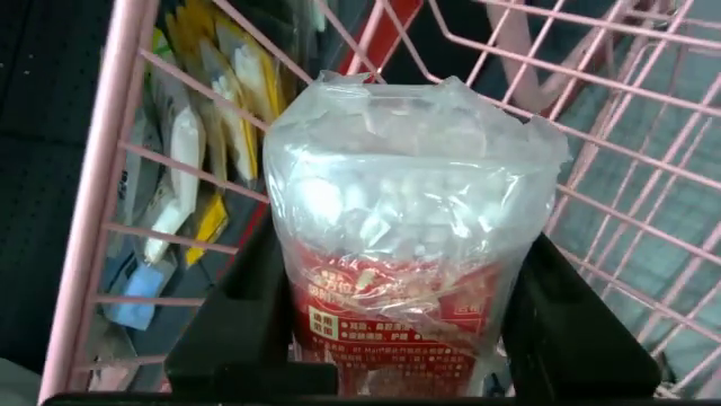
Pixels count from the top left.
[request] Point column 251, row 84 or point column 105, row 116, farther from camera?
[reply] point column 251, row 84
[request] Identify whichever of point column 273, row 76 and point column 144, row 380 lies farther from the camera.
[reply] point column 144, row 380
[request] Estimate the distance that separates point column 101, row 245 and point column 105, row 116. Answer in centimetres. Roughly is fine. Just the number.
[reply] 5
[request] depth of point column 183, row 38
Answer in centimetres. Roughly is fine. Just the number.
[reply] 46
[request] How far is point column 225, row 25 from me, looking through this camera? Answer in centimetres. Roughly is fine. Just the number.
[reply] 41
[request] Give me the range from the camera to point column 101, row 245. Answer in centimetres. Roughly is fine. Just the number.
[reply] 13
